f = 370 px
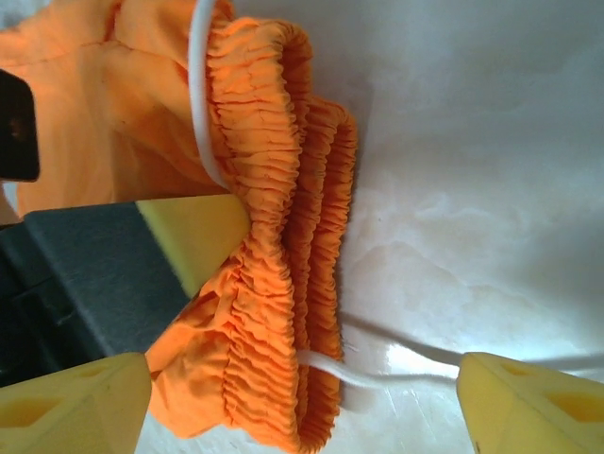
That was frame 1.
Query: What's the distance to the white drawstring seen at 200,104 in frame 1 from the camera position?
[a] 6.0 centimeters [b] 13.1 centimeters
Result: [b]
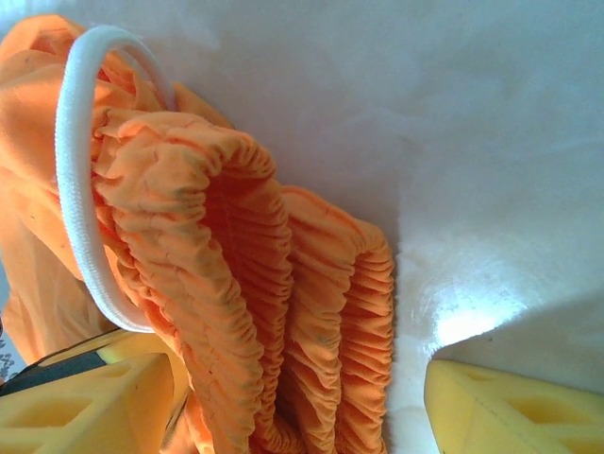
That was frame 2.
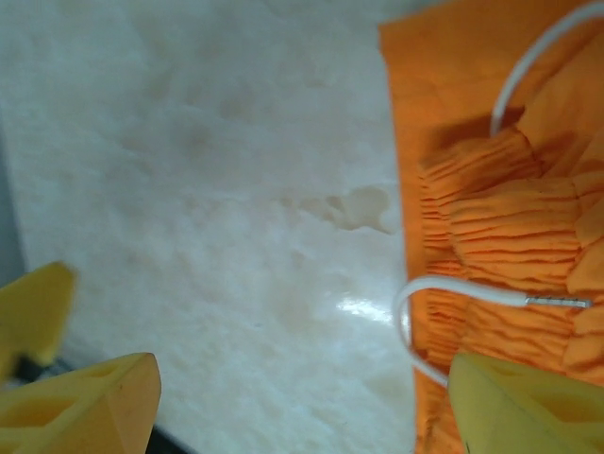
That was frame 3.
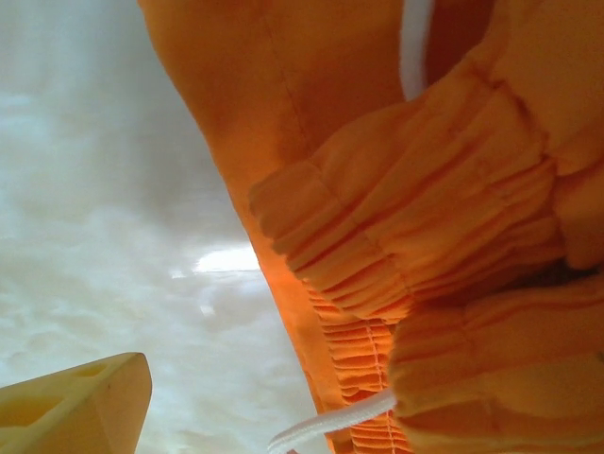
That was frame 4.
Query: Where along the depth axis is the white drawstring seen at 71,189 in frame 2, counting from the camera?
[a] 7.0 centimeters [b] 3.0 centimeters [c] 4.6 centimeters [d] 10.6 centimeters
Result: [a]
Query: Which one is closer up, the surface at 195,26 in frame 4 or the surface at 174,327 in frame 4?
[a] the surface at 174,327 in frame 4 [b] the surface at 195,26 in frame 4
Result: [b]
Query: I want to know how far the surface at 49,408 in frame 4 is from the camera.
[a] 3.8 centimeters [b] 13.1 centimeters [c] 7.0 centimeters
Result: [c]
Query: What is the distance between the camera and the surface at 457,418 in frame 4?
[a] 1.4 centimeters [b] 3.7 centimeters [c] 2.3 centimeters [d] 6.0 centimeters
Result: [d]
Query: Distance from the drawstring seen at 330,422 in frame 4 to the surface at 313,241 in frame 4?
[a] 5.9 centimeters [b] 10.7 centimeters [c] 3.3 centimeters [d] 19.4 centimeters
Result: [a]
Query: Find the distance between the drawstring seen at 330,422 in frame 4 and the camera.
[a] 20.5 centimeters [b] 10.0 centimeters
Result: [b]
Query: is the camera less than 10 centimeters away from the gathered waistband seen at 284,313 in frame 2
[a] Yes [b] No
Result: [a]
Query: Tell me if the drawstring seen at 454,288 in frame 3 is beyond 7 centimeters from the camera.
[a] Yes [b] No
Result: [a]
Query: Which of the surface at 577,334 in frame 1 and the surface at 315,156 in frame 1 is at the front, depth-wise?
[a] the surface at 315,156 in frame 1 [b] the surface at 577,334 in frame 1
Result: [b]
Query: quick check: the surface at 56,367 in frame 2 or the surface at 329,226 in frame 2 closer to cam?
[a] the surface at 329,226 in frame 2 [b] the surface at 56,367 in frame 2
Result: [a]
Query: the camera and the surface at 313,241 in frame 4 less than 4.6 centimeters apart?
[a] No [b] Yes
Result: [a]
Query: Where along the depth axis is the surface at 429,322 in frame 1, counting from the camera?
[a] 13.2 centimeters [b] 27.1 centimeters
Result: [a]
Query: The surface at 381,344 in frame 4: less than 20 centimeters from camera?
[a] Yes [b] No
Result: [a]
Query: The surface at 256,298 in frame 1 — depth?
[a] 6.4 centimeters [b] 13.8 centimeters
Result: [b]
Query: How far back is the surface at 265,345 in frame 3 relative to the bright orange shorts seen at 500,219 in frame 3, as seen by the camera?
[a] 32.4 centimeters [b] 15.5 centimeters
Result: [b]
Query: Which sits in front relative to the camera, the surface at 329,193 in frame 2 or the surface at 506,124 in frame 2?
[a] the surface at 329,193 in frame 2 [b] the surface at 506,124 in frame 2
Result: [b]
